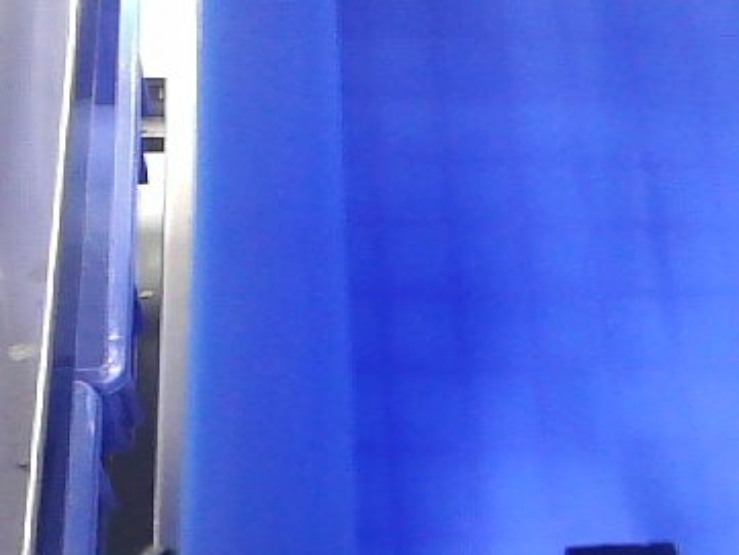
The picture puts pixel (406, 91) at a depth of 0.30 meters.
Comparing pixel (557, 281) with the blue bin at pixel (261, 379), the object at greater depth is pixel (557, 281).
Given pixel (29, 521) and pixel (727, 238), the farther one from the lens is pixel (29, 521).
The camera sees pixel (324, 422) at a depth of 0.10 meters.
